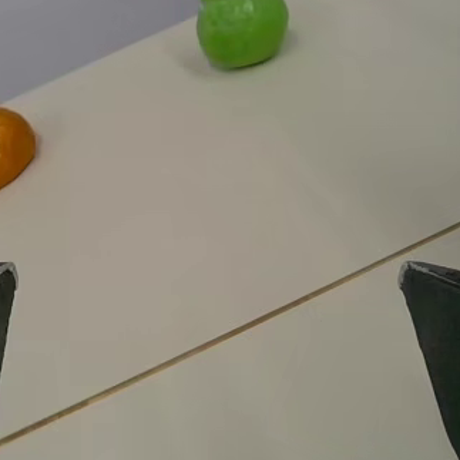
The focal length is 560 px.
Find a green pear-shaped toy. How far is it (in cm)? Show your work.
Pixel: (241, 26)
Opposite edges: (200, 10), (288, 13)
Size in pixels = √((288 − 200)² + (13 − 10)²) = 88 px
Actual size ≈ 7.1 cm
Depth = focal length × actual size / size in pixels = 560 × 7.1 / 88 = 45.2 cm
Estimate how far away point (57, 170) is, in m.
0.446
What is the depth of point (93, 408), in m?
0.270
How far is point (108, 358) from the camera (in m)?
0.289
